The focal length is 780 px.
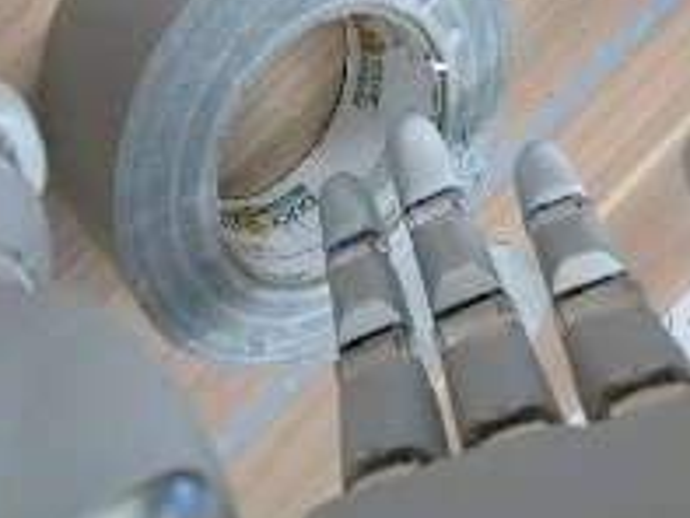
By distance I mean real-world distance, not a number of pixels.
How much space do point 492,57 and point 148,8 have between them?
9.1cm

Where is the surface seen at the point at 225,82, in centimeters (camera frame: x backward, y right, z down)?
(-17.8, -2.8, -3.8)

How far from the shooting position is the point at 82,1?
19.2cm

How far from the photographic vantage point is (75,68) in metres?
0.19

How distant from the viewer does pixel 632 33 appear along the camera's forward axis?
0.37m

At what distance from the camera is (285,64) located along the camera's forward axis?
0.25 meters

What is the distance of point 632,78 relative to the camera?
39.1 cm

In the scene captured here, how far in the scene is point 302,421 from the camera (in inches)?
14.12

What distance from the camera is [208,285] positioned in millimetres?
203

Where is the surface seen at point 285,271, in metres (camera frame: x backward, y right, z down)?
(-0.218, -0.017, 0.003)

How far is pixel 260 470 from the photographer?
355 millimetres

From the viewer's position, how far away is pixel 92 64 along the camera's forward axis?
0.18 metres

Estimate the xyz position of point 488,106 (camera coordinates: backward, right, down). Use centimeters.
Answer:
(-21.7, 4.0, -3.9)
